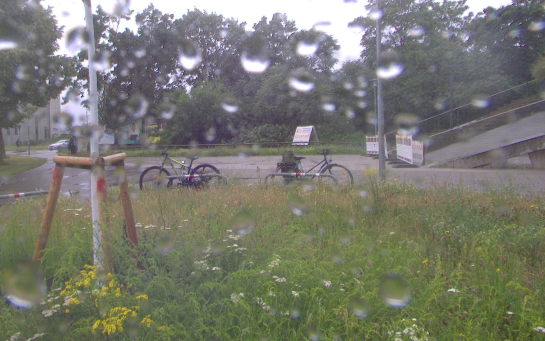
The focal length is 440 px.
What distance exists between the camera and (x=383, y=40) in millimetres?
8842

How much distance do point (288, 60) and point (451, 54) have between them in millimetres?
15452

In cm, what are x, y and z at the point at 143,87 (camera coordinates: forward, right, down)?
(4593, -1392, -858)

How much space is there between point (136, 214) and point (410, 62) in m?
38.9

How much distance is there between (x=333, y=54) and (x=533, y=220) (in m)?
44.6

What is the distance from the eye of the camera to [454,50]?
4284 centimetres

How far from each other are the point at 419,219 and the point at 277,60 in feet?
152

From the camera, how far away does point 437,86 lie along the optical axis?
40.0m

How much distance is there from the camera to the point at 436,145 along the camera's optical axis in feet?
66.5

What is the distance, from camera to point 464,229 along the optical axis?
15.7 feet

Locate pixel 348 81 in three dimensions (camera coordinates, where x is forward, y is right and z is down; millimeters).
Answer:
(44708, 7387, -8527)

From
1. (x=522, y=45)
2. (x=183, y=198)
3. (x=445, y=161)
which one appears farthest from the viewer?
(x=522, y=45)

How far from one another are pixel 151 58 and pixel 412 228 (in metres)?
47.8

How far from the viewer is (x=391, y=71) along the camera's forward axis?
133ft

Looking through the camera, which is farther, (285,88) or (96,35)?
(285,88)

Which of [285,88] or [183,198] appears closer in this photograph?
[183,198]

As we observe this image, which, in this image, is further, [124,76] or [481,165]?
[124,76]

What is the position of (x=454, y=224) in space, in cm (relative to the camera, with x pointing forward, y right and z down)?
(508, 192, 55)

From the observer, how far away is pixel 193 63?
2507 inches

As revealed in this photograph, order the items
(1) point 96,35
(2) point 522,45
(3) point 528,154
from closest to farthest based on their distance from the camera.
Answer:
(1) point 96,35 → (3) point 528,154 → (2) point 522,45

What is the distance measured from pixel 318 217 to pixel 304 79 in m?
37.9

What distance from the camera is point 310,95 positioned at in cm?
4500

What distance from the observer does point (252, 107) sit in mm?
44809
